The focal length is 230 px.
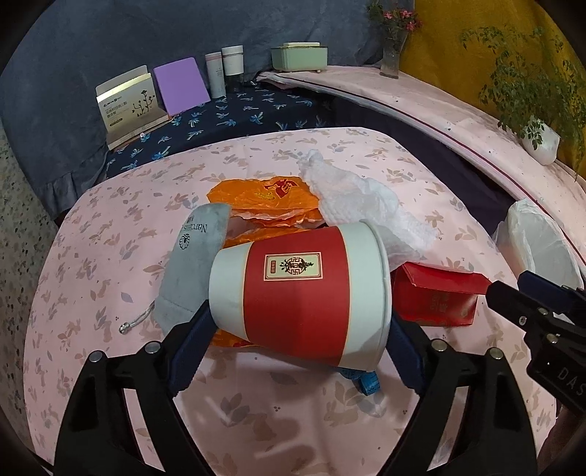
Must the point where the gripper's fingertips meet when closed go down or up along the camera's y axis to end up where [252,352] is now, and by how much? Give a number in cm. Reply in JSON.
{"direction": "down", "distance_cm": 5.0}

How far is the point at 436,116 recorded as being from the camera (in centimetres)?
37.4

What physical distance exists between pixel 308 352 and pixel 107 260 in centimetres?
25.4

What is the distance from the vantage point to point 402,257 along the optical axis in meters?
0.155

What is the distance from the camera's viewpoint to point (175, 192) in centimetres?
26.8

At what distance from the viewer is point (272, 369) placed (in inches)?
5.57

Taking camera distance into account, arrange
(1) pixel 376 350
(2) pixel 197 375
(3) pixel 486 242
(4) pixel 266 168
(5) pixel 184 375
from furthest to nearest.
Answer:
1. (4) pixel 266 168
2. (3) pixel 486 242
3. (2) pixel 197 375
4. (1) pixel 376 350
5. (5) pixel 184 375

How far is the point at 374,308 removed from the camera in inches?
3.66

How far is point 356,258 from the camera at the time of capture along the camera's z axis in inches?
4.10

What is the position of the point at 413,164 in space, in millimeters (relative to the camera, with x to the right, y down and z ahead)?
(187, -114, 305)

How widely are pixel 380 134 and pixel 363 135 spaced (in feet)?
0.147

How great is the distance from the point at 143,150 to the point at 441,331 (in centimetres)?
66.3

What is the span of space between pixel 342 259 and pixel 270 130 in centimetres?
58.7

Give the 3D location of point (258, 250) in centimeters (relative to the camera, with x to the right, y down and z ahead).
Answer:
(-1.8, 0.7, 11.4)

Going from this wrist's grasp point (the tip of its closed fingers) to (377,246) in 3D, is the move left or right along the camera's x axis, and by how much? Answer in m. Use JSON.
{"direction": "right", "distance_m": 0.041}

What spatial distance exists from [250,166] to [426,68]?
1137 mm

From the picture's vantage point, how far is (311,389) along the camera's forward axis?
13.1 cm

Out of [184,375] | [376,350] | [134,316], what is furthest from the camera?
[134,316]

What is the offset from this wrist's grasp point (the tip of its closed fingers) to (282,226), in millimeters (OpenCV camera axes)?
(-8, -43, 33)

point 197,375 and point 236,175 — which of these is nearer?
point 197,375

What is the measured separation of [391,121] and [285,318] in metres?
0.675

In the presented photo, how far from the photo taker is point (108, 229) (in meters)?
0.236

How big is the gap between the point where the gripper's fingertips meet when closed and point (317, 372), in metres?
0.064

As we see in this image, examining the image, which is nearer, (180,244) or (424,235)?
(180,244)

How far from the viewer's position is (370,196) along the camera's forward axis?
0.187 meters

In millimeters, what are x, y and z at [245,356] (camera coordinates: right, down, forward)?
(-36, 87, 148)

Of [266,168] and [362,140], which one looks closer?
[266,168]
